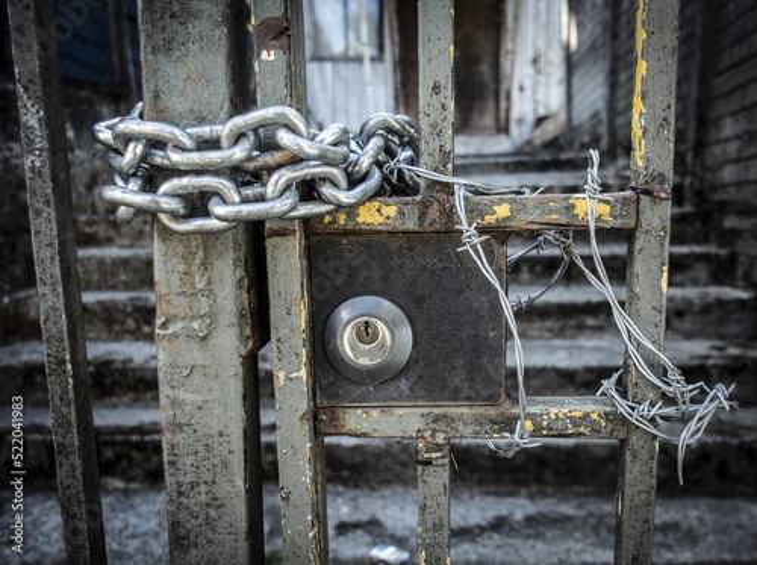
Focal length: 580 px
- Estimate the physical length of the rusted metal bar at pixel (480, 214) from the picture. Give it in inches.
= 6.9
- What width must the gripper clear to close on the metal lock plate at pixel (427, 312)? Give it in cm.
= 10.9
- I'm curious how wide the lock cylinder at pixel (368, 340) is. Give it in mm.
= 50
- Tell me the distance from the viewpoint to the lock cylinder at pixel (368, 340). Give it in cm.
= 33.4
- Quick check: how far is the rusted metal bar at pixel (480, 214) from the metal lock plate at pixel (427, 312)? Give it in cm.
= 6.5
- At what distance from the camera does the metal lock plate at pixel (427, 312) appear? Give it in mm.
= 340
